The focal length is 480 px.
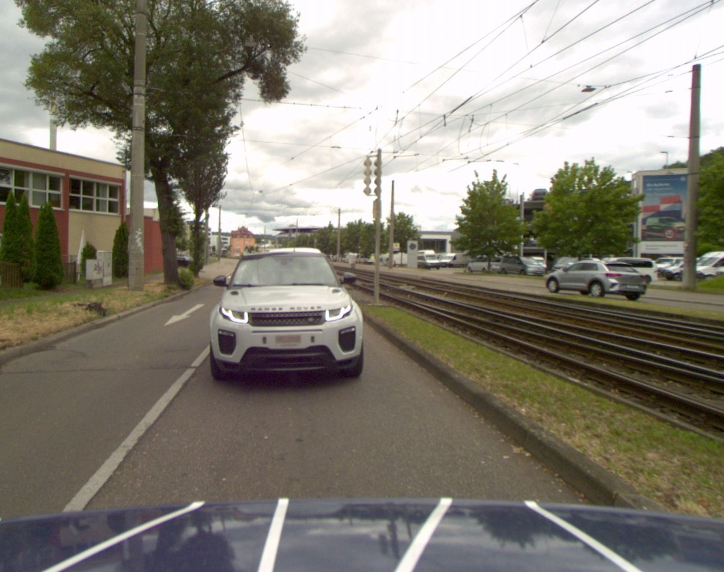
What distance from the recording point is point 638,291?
19.3 metres

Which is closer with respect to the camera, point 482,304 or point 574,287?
point 482,304

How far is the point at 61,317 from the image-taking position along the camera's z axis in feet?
32.9

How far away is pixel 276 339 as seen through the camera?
525 cm

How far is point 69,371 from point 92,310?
15.3ft

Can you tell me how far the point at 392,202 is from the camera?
202 ft

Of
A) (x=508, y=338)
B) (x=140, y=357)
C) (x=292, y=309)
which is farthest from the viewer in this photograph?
(x=508, y=338)

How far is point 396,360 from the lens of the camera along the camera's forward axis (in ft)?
25.5

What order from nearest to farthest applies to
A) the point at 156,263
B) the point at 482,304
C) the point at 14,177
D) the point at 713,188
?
the point at 482,304, the point at 14,177, the point at 713,188, the point at 156,263

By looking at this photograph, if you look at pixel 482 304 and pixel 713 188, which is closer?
pixel 482 304

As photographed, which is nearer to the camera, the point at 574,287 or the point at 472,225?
the point at 574,287

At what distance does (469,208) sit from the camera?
46578 millimetres

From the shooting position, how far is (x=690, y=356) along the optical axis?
31.9 feet

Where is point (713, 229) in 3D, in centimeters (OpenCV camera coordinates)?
(1643, -282, 2604)

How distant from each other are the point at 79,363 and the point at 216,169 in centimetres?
2041

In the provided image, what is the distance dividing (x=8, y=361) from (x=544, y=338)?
398 inches

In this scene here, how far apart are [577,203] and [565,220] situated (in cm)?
151

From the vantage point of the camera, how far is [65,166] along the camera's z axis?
24.0 metres

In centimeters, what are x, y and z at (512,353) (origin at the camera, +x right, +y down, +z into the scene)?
(253, 117, 907)

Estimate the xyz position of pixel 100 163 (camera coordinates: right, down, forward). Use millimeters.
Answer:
(-15604, -7250, 26136)

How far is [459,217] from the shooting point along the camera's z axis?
1944 inches

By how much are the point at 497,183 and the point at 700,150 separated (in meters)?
20.9

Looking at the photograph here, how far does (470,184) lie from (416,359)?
42.7 meters
